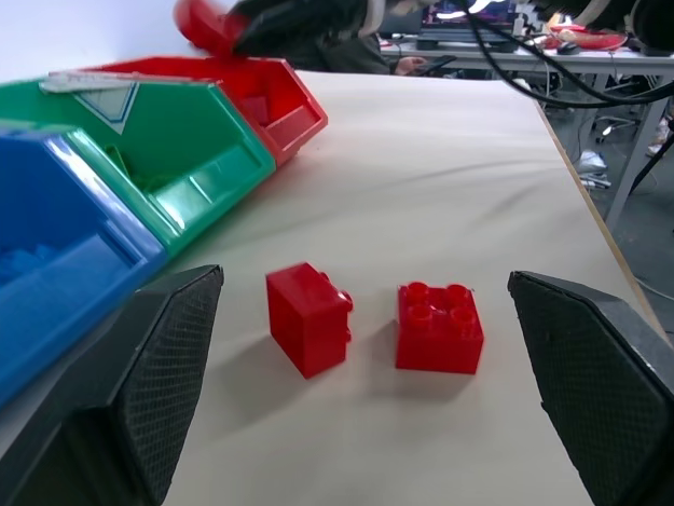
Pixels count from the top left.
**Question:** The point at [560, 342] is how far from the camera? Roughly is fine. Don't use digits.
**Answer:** three inches

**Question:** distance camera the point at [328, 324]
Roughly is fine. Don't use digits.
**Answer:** six inches

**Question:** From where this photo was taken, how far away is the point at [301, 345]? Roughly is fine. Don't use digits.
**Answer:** six inches

